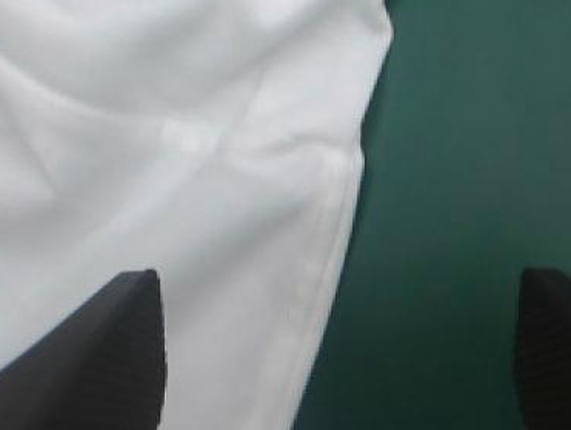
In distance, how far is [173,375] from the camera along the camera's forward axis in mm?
202

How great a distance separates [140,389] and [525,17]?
0.446 feet

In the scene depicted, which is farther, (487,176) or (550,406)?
(487,176)

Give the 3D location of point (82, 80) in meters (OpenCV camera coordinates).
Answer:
(-0.051, -0.034, 0.194)

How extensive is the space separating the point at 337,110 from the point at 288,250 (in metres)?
0.039

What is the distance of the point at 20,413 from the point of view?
0.275 ft

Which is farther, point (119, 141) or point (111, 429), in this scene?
point (119, 141)

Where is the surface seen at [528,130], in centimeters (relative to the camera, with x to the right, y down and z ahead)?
(6.1, -2.1, 18.8)

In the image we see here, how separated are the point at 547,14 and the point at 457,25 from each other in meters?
0.023

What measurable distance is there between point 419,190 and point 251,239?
0.045 m

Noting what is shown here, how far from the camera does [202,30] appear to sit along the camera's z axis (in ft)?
0.635

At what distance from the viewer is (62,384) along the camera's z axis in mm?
90

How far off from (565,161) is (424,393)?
6.7 cm

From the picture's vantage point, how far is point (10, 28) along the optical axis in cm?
19.6

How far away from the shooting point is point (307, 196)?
19.5 cm

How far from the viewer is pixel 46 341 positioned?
10.0 centimetres

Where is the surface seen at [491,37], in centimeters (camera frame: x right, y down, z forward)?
(5.4, -4.6, 19.3)

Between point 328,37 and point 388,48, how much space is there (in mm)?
16

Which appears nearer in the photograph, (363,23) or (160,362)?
(160,362)

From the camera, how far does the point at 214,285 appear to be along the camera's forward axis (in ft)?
0.656

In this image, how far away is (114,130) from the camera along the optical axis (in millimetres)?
198
